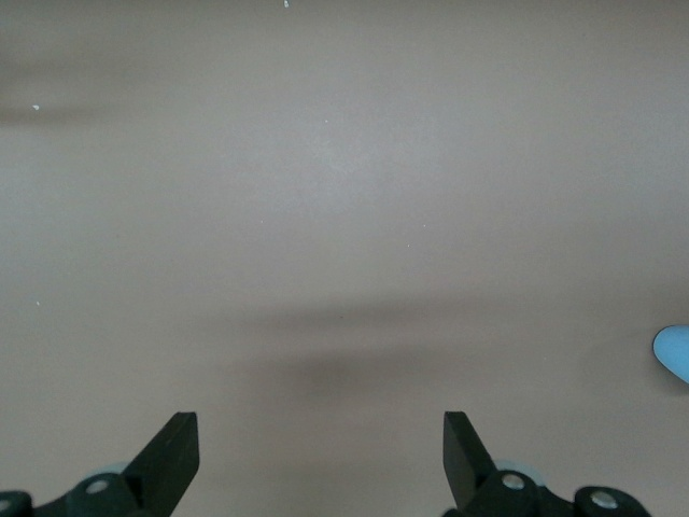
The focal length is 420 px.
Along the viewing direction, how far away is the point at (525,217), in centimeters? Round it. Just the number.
51
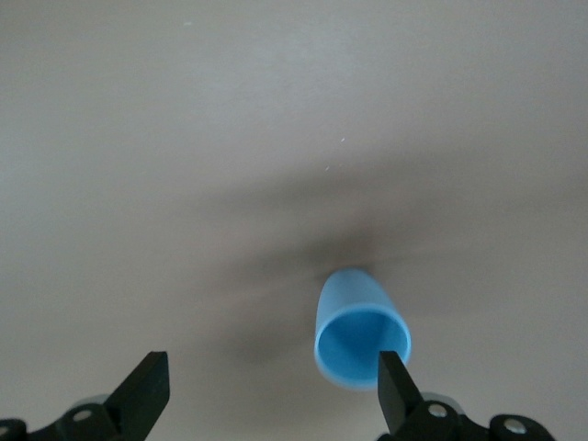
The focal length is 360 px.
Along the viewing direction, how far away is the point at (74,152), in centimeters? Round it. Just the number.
34
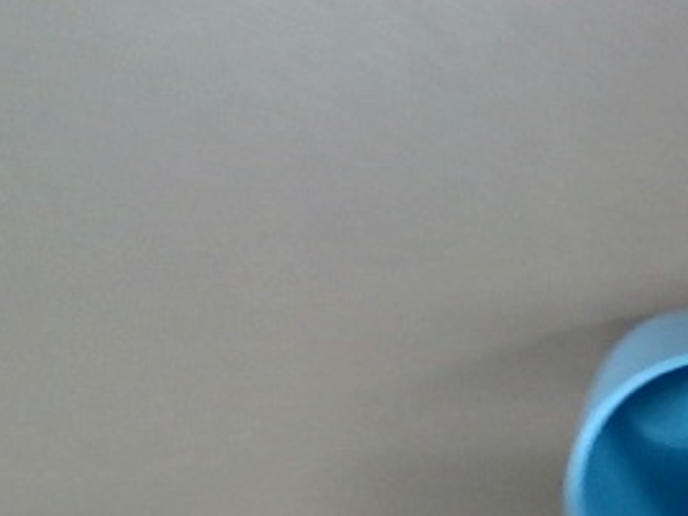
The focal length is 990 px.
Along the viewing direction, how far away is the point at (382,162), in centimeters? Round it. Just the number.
35
